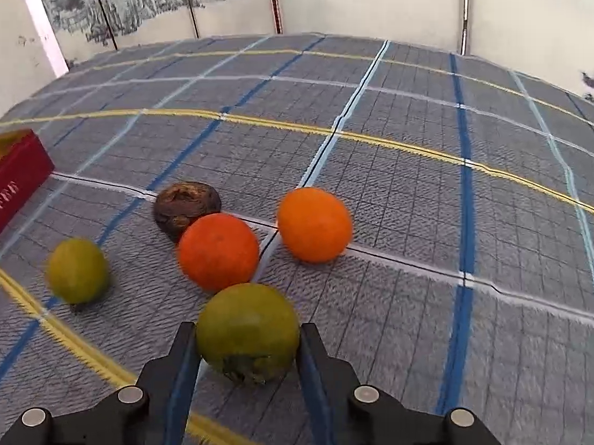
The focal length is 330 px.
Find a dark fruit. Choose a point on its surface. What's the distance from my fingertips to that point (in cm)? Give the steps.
Where the fingertips would meet: at (251, 339), depth ≈ 12.9 cm
Dark fruit: at (185, 201), depth ≈ 17.4 cm
Ahead = object depth - fingertip depth = 17.4 - 12.9 = 4.5 cm
Right of the fingertips ≈ -3.5 cm
Down from the fingertips ≈ -6.2 cm
Total distance = sqrt(ahead^2 + right^2 + down^2) = sqrt(4.5^2 + (-3.5)^2 + (-6.2)^2) = 8.4 cm
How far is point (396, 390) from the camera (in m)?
0.113
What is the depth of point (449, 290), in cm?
13.6
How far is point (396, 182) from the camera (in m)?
0.191
